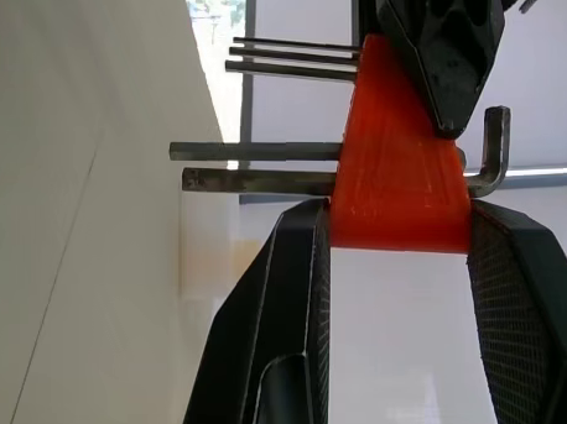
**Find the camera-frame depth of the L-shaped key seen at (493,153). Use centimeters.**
Approximately 10.3 centimetres.

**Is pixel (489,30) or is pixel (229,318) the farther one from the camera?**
Pixel (489,30).

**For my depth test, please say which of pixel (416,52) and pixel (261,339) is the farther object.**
Pixel (416,52).

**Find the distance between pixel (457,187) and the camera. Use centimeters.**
Approximately 9.4 centimetres.

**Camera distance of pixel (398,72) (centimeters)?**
Approximately 10.8 centimetres.

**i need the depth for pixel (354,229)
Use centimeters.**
Approximately 9.4 centimetres.

